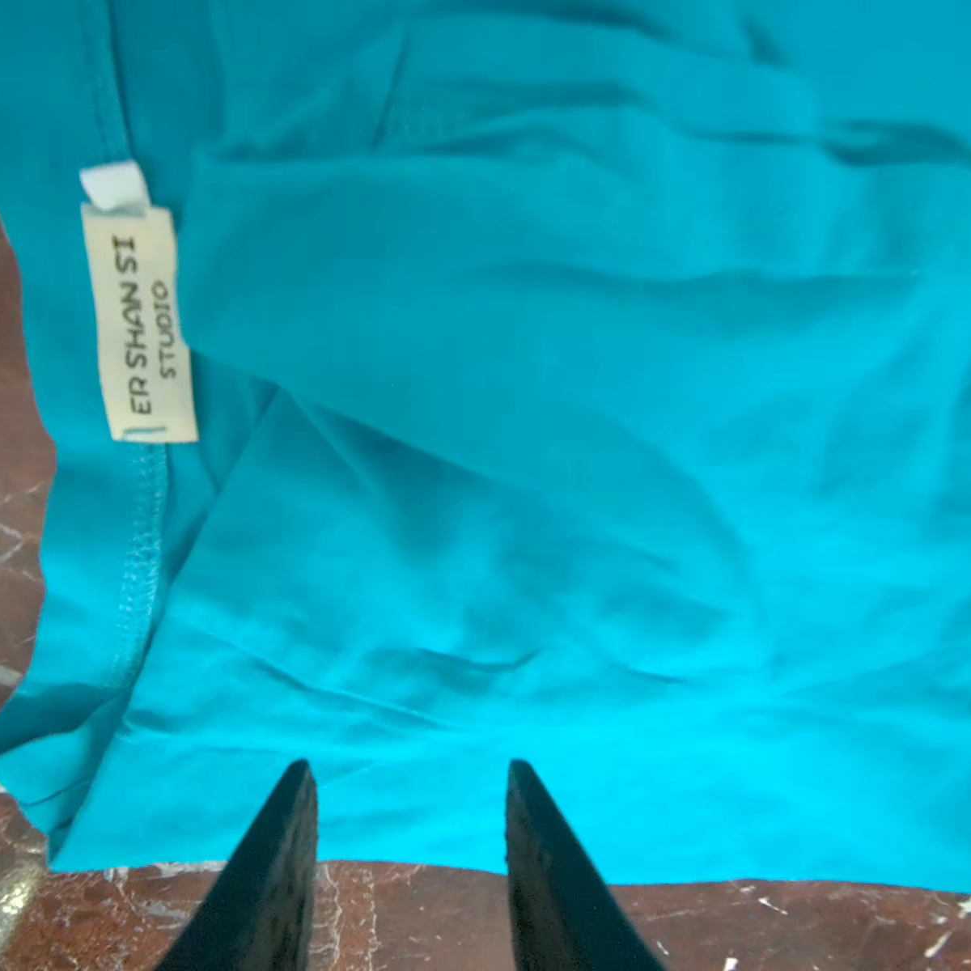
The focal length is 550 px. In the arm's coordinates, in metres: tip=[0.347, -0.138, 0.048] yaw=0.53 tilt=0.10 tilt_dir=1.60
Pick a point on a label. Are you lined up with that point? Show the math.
Label: pixel (133, 257)
Going straight down, the gripper lands at: (396, 674)
Error right in the image ≈ -0.044 m
Error up in the image ≈ 0.080 m
Image right, in the arm's axes = (cos(yaw), sin(yaw)) = (cos(0.53), sin(0.53)) = (0.863, 0.506)
Image up, in the arm's axes = (-sin(yaw), cos(yaw)) = (-0.506, 0.863)
Move = error right * image right + error up * image up = -0.044 * (0.863, 0.506) + 0.080 * (-0.506, 0.863) = (-0.078, 0.047) m
Goal = tip + move = (0.347, -0.138) + (-0.078, 0.047) = (0.269, -0.091) m
Length of the move = sqrt((-0.078)^2 + 0.047^2) = 0.091 m
Lined up (within 0.02 m)? 0.091 >= 0.02, so no
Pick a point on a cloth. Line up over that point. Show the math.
Cloth: pixel (683, 311)
Going straight down, the gripper lands at: (396, 674)
Error right in the image ≈ 0.049 m
Error up in the image ≈ 0.073 m
Image right, in the arm's axes = (cos(yaw), sin(yaw)) = (cos(0.53), sin(0.53)) = (0.863, 0.506)
Image up, in the arm's axes = (-sin(yaw), cos(yaw)) = (-0.506, 0.863)
Move = error right * image right + error up * image up = 0.049 * (0.863, 0.506) + 0.073 * (-0.506, 0.863) = (0.005, 0.088) m
Goal = tip + move = (0.347, -0.138) + (0.005, 0.088) = (0.352, -0.050) m
Length of the move = sqrt(0.005^2 + 0.088^2) = 0.088 m
Lined up to begin with (within 0.02 m)? 0.088 >= 0.02, so no
